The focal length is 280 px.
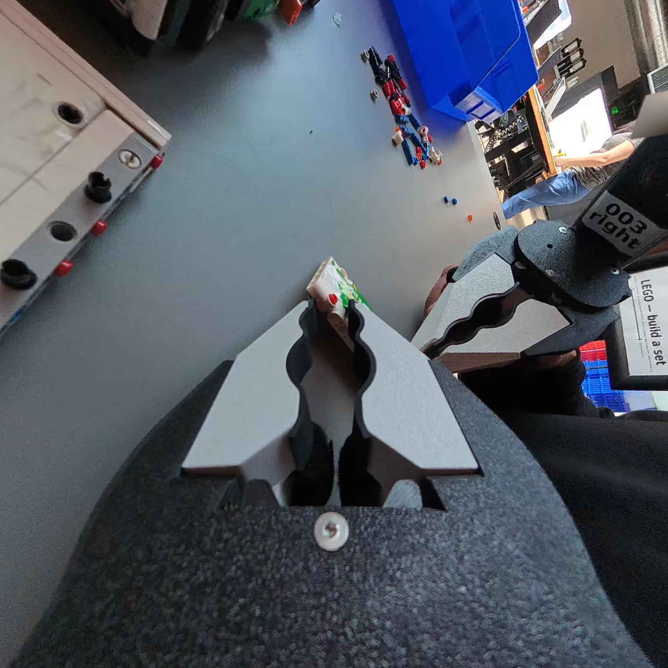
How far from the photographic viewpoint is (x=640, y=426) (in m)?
0.228

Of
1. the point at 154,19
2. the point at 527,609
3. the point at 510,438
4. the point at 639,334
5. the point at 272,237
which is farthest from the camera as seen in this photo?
the point at 639,334

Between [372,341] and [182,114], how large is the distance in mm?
130

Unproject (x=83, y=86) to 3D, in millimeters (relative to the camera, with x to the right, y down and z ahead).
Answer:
(-76, -74, 86)

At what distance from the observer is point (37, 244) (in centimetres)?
7.6

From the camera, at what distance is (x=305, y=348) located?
0.342ft

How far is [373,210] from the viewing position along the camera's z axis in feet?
0.728

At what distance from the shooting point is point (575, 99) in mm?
3051

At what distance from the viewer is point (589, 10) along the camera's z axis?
13.816ft

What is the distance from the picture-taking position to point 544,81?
418.9 cm

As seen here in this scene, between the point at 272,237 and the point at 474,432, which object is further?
the point at 272,237

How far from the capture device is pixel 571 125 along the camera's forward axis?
9.322ft

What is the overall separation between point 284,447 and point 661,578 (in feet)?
0.766

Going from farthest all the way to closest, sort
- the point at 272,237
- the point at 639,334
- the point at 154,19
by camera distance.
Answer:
the point at 639,334
the point at 272,237
the point at 154,19

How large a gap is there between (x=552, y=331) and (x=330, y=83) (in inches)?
9.19

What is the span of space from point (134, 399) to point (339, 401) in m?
0.096

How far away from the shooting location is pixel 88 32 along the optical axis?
0.105 metres

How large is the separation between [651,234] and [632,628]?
209 mm

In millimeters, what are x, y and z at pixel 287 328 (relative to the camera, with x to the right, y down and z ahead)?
(-18, -2, 111)

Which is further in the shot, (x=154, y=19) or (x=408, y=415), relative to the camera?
(x=154, y=19)

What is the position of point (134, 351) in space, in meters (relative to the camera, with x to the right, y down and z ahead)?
(-0.068, 0.006, 0.096)

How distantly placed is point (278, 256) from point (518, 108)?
328.6cm

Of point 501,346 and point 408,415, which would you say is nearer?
point 408,415
